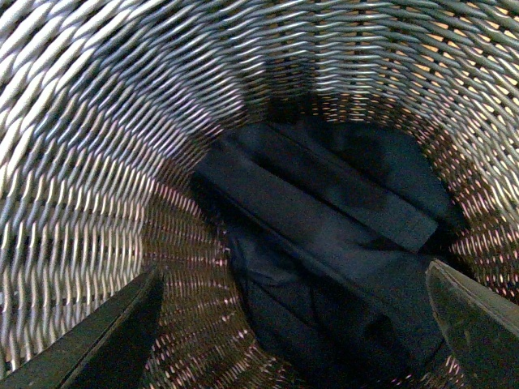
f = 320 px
Q1. How far is the woven basket at pixel (90, 162) laterally from where the fingertips are?
A1. Left: 5.7 inches.

Q2. Depth to the woven basket at pixel (90, 162), please.
A2. 10.3 inches.

